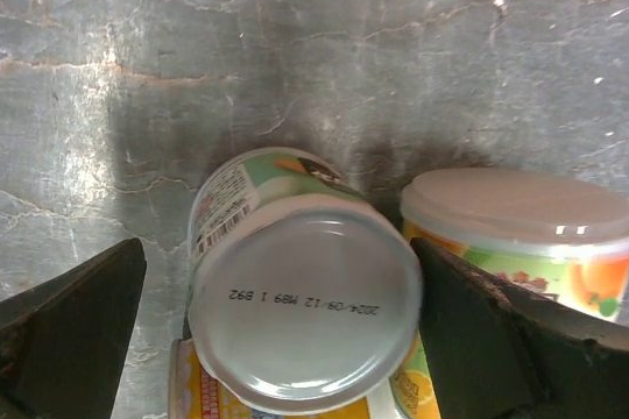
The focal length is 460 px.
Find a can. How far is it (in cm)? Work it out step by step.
Pixel: (305, 302)
Endpoints: (192, 281), (421, 281)
Size in pixels = 421 − 192 = 229 px
Actual size ≈ 6.1 cm
Distance from the camera = focal length × actual size ÷ size in pixels = 460 × 6.1 ÷ 229 = 12.3 cm
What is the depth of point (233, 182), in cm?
14.7
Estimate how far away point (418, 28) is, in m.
0.175
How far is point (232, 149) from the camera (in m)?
0.176
